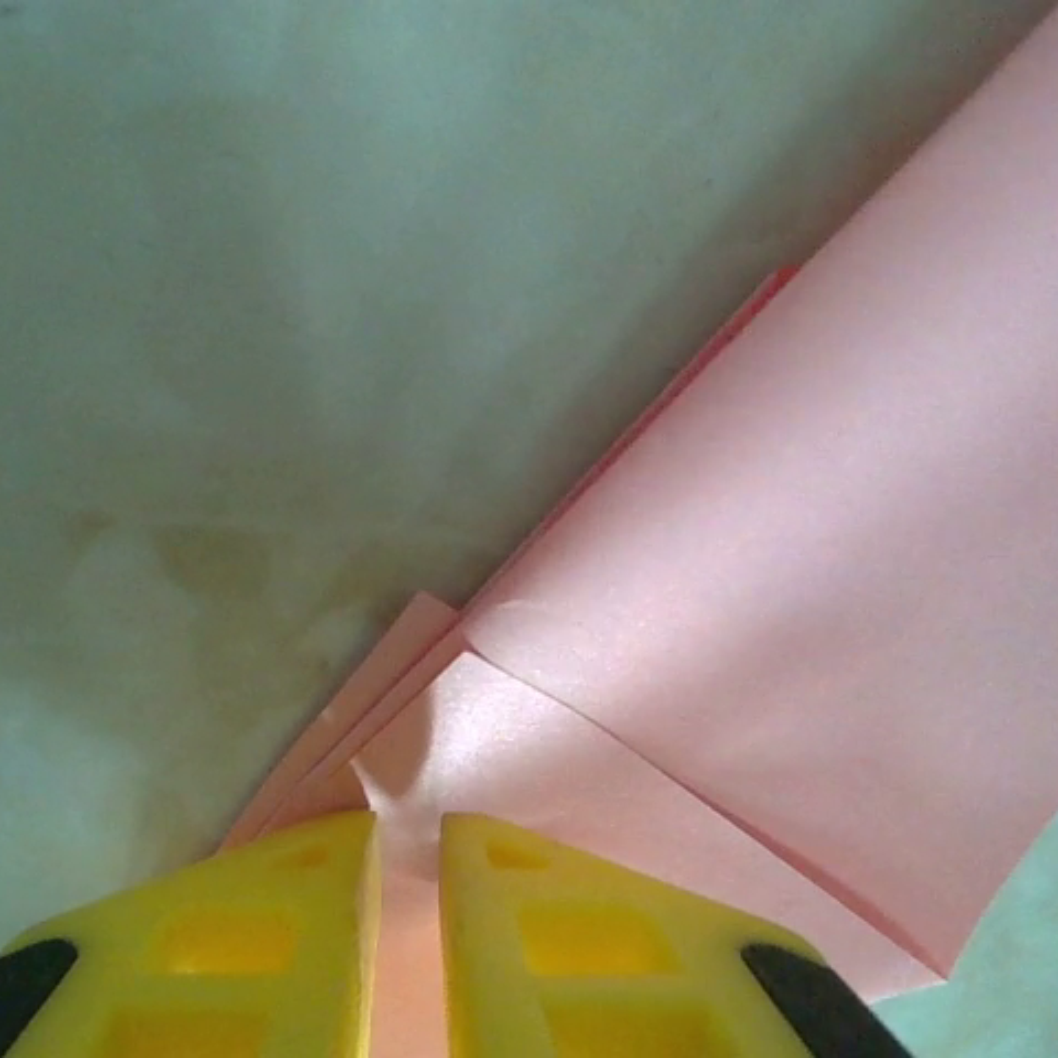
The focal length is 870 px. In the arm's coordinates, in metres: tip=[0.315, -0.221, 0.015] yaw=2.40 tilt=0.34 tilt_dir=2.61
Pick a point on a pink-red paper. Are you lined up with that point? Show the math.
Pink-red paper: at (796, 671)
Going straight down, the gripper lands at: (409, 853)
Offset right in the image: about 0.047 m
Offset up in the image: about 0.016 m
Image right, in the arm's axes = (cos(yaw), sin(yaw)) = (cos(2.40), sin(2.40)) = (-0.737, 0.675)
Image up, in the arm's axes = (-sin(yaw), cos(yaw)) = (-0.675, -0.737)
Move = offset right * image right + offset up * image up = 0.047 * (-0.737, 0.675) + 0.016 * (-0.675, -0.737) = (-0.045, 0.020) m
New position = tip + move = (0.315, -0.221) + (-0.045, 0.020) = (0.270, -0.201) m
Length of the move = sqrt((-0.045)^2 + 0.020^2) = 0.049 m
Lined up (within 0.02 m)? 0.049 >= 0.02, so no
